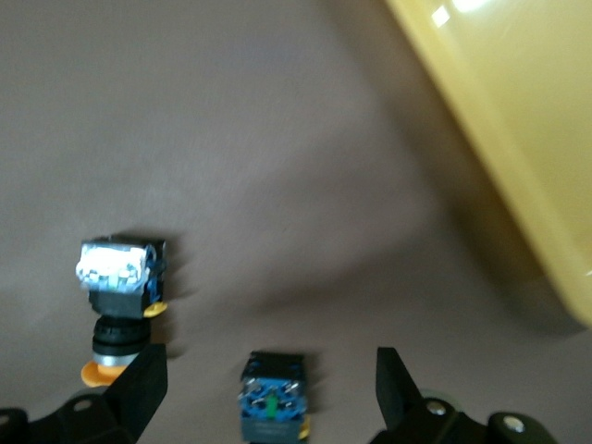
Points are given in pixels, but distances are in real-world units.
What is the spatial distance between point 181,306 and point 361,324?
0.356ft

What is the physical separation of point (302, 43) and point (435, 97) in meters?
0.08

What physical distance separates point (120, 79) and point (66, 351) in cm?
16.9

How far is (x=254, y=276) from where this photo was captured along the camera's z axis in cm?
21.2

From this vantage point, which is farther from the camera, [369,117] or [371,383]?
[371,383]

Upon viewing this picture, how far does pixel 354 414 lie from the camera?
0.729ft

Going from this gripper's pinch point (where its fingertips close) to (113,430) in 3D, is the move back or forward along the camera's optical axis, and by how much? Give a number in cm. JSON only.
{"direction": "back", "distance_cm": 7.3}

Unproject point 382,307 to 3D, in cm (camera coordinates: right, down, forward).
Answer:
(5.0, 5.0, 21.2)

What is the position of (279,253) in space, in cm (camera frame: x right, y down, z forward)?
(-1.1, 1.8, 21.0)

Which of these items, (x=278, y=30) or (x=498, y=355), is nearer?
(x=278, y=30)

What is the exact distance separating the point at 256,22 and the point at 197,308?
6.53 inches

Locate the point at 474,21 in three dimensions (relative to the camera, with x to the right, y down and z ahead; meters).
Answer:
(0.092, -0.106, 0.185)

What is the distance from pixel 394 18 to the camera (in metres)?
0.19

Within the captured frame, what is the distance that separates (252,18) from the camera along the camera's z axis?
191 mm

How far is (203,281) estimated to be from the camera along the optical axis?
213mm

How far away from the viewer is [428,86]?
192mm

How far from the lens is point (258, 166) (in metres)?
0.20

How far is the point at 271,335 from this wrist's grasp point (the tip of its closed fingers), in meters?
0.05

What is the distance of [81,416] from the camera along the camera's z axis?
0.10 meters

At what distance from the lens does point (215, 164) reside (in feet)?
0.67

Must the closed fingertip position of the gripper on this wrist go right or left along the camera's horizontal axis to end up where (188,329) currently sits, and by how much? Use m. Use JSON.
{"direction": "left", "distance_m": 0.056}

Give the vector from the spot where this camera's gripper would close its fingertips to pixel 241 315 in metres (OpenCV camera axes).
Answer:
(-0.023, -0.004, 0.052)

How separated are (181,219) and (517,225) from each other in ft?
0.63

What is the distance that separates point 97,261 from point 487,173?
0.707ft

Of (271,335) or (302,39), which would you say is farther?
(271,335)
